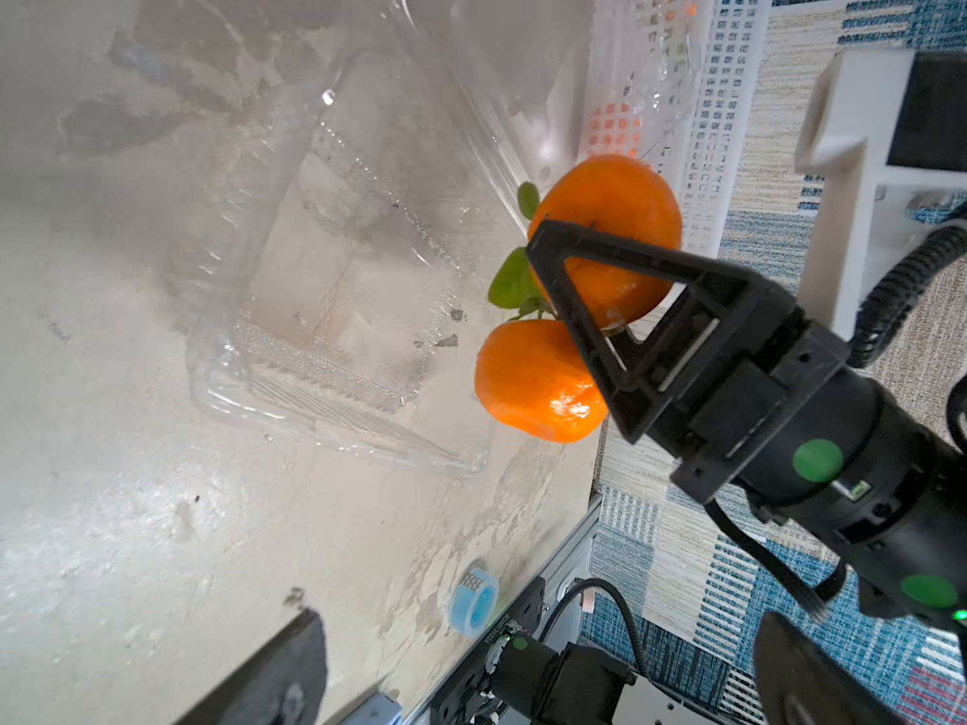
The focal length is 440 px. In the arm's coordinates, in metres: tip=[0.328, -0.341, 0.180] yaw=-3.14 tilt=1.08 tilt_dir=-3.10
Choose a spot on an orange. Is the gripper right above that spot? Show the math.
Orange: at (539, 394)
Where the gripper would land: (166, 434)
Error right in the image ≈ 0.090 m
Error up in the image ≈ 0.002 m
Image right, in the arm's axes = (cos(yaw), sin(yaw)) = (cos(-3.14), sin(-3.14)) = (-1.000, -0.002)
Image up, in the arm's axes = (-sin(yaw), cos(yaw)) = (0.002, -1.000)
Move = error right · image right + error up · image up = 0.090 · (-1.000, -0.002) + 0.002 · (0.002, -1.000) = (-0.090, -0.002) m
Target = tip + move = (0.328, -0.341) + (-0.090, -0.002) = (0.238, -0.343) m
Length of the move = √((-0.090)² + (-0.002)²) = 0.090 m
Lined up (within 0.02 m)? 0.090 ≥ 0.02, so no
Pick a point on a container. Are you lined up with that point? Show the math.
Container: at (413, 107)
Where the gripper would land: (166, 434)
Error right in the image ≈ 0.139 m
Error up in the image ≈ 0.111 m
Image right, in the arm's axes = (cos(yaw), sin(yaw)) = (cos(-3.14), sin(-3.14)) = (-1.000, -0.002)
Image up, in the arm's axes = (-sin(yaw), cos(yaw)) = (0.002, -1.000)
Move = error right · image right + error up · image up = 0.139 · (-1.000, -0.002) + 0.111 · (0.002, -1.000) = (-0.139, -0.111) m
Target = tip + move = (0.328, -0.341) + (-0.139, -0.111) = (0.189, -0.452) m
Length of the move = √((-0.139)² + (-0.111)²) = 0.178 m
Lined up (within 0.02 m)? 0.178 ≥ 0.02, so no
